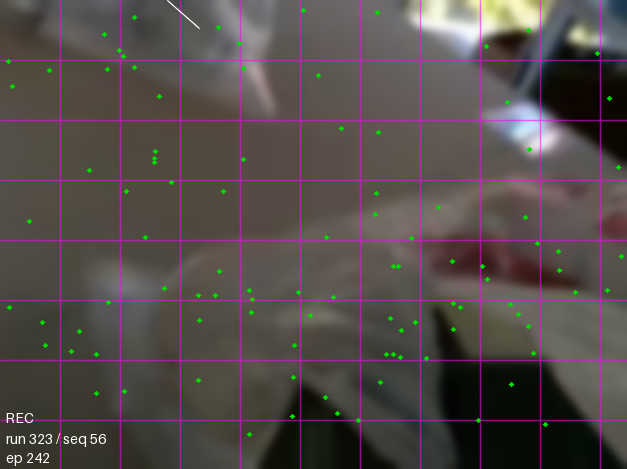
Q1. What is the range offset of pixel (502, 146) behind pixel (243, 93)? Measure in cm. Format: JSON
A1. {"result_cm": 21.5}

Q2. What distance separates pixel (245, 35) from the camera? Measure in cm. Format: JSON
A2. {"result_cm": 53.8}

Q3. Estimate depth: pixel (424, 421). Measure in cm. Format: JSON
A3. {"result_cm": 7.4}

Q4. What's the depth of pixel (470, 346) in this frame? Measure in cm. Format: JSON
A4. {"result_cm": 8.3}

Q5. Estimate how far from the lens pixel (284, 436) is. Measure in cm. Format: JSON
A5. {"result_cm": 7.4}

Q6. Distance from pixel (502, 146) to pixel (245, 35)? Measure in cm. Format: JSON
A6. {"result_cm": 25.9}

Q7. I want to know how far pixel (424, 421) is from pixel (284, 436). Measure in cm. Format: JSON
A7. {"result_cm": 1.1}

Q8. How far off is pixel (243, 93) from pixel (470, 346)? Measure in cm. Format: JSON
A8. {"result_cm": 43.3}

